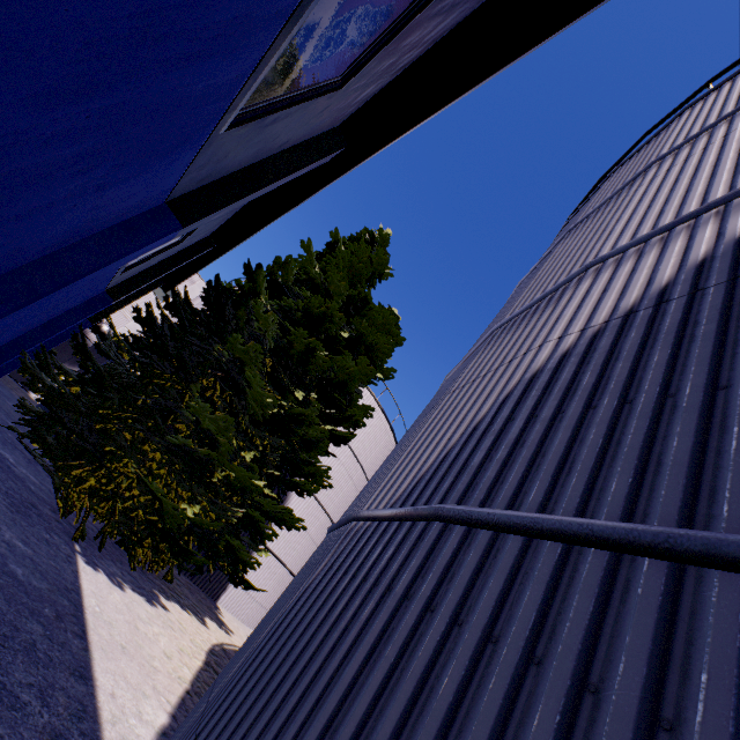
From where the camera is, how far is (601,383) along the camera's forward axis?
7.06 feet

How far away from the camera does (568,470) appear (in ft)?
5.89

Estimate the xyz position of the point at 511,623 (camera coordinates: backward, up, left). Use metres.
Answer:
(-1.38, -0.95, -0.53)

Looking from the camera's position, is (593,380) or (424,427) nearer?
(593,380)

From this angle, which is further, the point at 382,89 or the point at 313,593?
the point at 382,89

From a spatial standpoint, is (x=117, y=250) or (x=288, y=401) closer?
(x=117, y=250)

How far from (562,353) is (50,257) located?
7.25 meters

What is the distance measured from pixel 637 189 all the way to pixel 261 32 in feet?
15.9

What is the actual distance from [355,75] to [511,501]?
6.91 m

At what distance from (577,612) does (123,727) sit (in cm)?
529

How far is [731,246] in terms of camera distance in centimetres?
235

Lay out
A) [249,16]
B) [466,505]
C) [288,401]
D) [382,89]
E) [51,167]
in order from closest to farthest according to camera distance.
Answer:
[466,505] → [249,16] → [51,167] → [382,89] → [288,401]

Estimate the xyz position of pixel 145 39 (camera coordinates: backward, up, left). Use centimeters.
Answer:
(-246, 220, 150)

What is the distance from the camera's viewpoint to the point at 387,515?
279cm

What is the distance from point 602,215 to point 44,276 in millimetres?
8440

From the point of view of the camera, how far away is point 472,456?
2500 millimetres

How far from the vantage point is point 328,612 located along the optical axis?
93.4 inches

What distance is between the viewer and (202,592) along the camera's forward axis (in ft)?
49.2

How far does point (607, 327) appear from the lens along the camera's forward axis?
2.60m

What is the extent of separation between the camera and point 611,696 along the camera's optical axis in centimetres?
102

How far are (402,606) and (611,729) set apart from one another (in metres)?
1.00

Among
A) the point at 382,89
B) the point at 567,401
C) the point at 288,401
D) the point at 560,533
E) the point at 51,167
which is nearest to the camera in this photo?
the point at 560,533

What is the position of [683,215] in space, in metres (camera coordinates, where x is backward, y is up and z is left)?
(-3.11, 1.30, -2.64)
